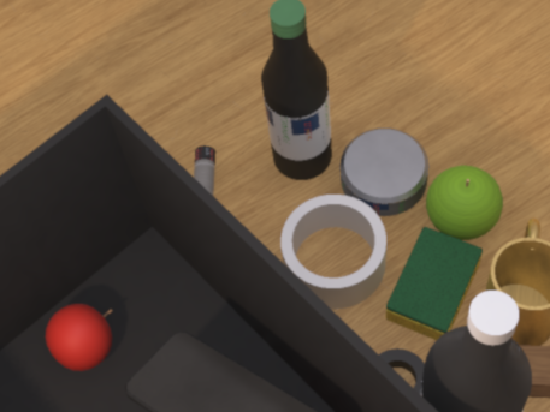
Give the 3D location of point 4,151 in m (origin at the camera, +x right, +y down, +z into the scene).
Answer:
(-0.285, -0.057, 1.115)

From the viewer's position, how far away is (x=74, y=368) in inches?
37.69

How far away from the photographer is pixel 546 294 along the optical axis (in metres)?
0.98

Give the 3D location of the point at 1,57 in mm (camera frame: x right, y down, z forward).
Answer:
(-303, -166, 1175)

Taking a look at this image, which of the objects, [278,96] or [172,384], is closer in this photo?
[172,384]

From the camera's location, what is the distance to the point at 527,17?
1.14 meters

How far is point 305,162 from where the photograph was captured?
1041mm

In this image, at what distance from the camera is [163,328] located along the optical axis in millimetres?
1004

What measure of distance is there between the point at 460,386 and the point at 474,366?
0.084 ft

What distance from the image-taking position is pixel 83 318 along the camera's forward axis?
950 mm

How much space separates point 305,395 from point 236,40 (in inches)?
16.11

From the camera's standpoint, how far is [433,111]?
109.8 centimetres

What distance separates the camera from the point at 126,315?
1.01m

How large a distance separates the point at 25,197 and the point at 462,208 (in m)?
0.39

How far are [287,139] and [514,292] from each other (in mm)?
253

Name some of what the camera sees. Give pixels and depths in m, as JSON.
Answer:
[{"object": "sponge", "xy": [433, 284], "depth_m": 0.974}, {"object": "bottle", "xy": [480, 382], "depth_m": 0.726}, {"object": "mug", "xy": [532, 284], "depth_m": 0.987}]
